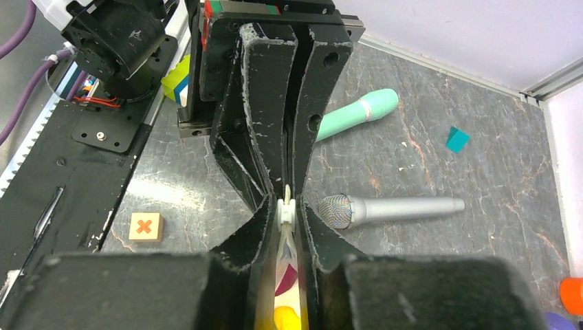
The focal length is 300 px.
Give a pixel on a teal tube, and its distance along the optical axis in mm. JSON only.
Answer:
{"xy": [357, 110], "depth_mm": 457}

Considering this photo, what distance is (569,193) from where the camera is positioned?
0.55 meters

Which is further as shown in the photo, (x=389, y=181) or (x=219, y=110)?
(x=389, y=181)

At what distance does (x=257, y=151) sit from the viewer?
14.2 cm

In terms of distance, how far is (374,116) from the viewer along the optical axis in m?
0.47

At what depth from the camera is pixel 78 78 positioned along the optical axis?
1.319ft

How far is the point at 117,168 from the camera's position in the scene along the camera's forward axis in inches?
14.73

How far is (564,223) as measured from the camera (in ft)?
1.73

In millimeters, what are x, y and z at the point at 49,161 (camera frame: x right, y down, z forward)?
(-290, -6, 354)

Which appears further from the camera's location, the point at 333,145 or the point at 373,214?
the point at 333,145

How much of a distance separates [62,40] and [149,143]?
0.20 m

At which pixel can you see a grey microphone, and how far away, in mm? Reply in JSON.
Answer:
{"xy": [385, 208], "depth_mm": 411}

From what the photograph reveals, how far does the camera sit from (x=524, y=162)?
1.812 feet

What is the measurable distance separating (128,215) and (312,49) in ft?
1.09

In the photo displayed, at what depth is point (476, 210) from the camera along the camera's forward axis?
488mm

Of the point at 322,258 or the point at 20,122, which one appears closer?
the point at 322,258

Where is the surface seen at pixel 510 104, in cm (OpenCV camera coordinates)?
(44.6, -12.4, 59.6)

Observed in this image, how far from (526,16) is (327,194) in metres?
0.49

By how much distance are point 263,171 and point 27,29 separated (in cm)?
32.4
